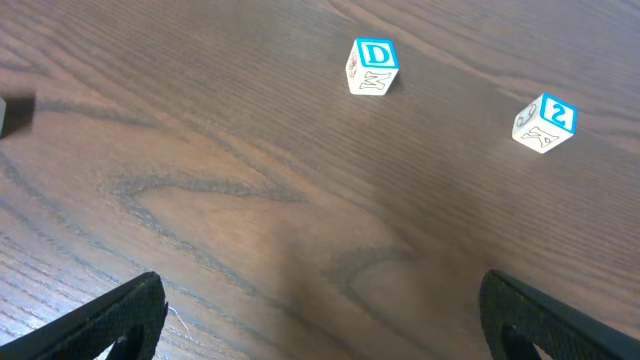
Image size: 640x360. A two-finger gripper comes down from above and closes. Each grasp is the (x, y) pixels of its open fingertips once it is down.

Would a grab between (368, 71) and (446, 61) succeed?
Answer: No

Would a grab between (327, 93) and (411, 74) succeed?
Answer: Yes

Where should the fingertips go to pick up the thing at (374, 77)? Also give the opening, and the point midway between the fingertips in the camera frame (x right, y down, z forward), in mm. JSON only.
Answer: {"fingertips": [[335, 72], [398, 77]], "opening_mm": 53, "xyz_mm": [40, -83, 259]}

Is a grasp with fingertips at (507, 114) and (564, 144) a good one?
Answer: Yes

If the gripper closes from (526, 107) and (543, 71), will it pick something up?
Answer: No

